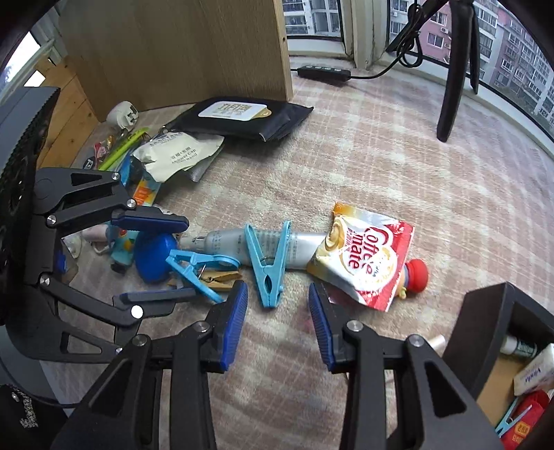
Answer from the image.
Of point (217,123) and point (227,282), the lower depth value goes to point (227,282).
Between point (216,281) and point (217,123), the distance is 6 inches.
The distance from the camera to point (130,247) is 6 inches.
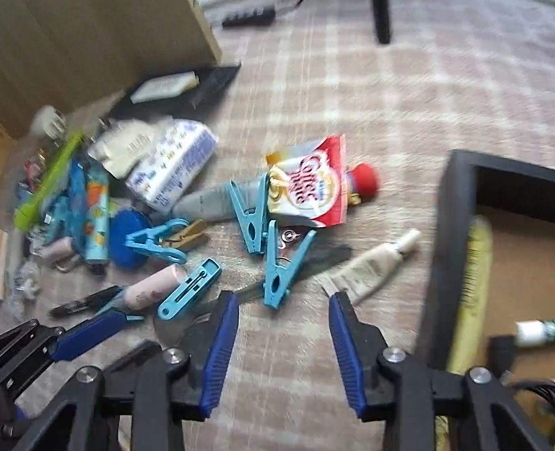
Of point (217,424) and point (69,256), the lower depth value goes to point (217,424).
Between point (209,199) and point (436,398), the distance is 8 inches.
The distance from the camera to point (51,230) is 10 inches.
